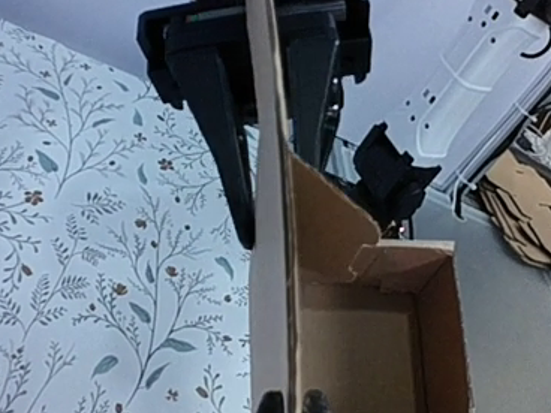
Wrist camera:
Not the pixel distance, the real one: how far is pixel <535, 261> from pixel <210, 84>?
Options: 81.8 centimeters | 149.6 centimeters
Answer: 81.8 centimeters
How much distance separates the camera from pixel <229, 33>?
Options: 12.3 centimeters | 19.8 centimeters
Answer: 19.8 centimeters
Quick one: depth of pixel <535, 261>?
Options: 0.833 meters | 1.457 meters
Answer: 0.833 meters
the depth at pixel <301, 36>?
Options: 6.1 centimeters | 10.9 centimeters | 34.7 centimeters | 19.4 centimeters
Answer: 19.4 centimeters
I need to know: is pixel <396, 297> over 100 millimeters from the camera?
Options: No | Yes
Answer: Yes
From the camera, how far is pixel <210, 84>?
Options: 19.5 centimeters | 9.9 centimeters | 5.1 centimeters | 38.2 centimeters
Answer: 19.5 centimeters
